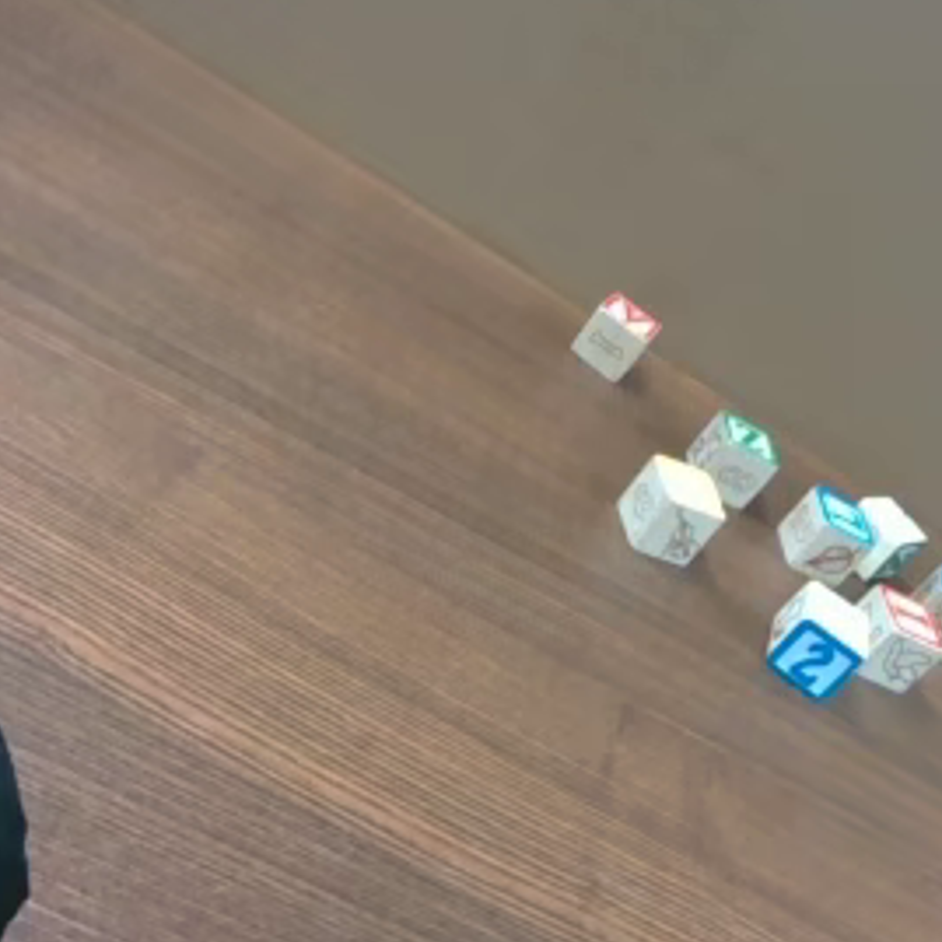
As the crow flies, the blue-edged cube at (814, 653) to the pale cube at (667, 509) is 8.1 centimeters.
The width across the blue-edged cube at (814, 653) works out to 3.7 centimeters.
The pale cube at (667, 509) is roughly 3.7 centimeters across.
